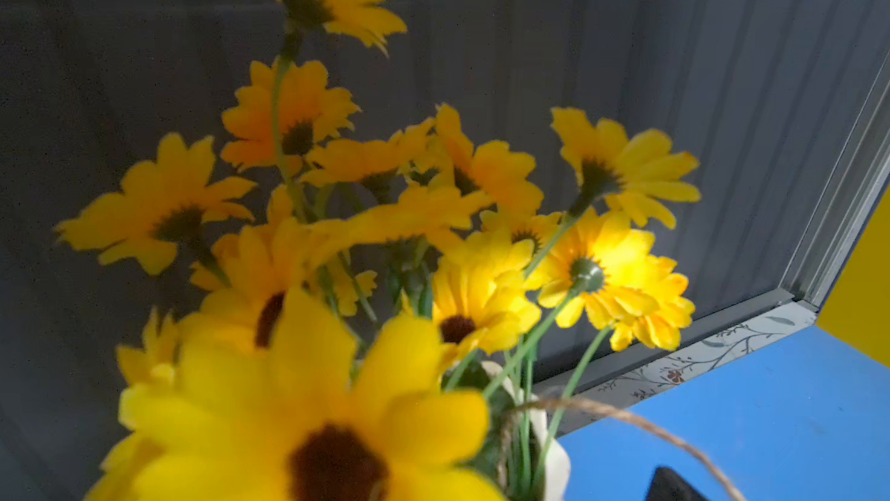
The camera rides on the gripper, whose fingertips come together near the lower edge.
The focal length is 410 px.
- The bloom near <258, 487> left of the gripper? Format: JSON
- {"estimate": true}
- Tell the distance of the fingers tips to the blue board near <887, 487>. Use inches. Format: JSON
- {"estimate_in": 8.5}
